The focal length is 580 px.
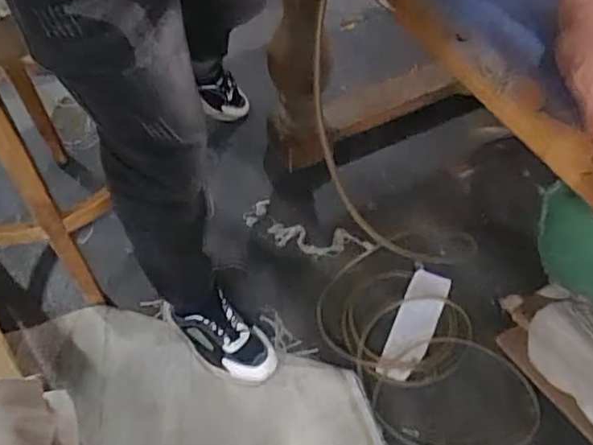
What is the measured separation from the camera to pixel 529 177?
1.330 m

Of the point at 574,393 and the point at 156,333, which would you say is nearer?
the point at 574,393

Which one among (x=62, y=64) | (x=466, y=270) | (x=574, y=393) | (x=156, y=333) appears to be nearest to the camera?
(x=62, y=64)

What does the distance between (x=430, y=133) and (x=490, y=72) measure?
2.928 feet

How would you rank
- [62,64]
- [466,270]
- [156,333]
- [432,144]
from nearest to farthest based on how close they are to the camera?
1. [62,64]
2. [156,333]
3. [466,270]
4. [432,144]

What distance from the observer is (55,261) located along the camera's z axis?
122.8 cm

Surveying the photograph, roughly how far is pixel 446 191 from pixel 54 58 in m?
1.002

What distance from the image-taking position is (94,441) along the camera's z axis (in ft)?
3.346

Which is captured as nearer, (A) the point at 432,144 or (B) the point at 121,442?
(B) the point at 121,442

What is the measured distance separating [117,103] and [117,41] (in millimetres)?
87

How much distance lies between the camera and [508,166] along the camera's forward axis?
1342mm

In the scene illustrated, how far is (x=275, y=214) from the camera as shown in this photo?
4.320 feet

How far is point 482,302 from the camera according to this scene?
1182 mm

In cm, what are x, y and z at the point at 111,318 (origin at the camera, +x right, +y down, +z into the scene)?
(-36.0, 18.6, 113.5)

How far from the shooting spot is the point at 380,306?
1185 millimetres

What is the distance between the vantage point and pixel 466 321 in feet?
3.786

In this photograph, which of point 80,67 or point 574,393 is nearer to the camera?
point 80,67

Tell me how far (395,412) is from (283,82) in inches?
26.48

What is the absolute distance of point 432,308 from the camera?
46.56 inches

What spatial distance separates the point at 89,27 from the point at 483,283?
94.0 cm

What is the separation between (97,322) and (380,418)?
0.570 m

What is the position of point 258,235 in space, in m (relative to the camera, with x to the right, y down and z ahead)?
(-0.083, 0.028, 1.282)

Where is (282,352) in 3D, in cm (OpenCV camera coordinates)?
(-2.8, 25.4, 113.1)
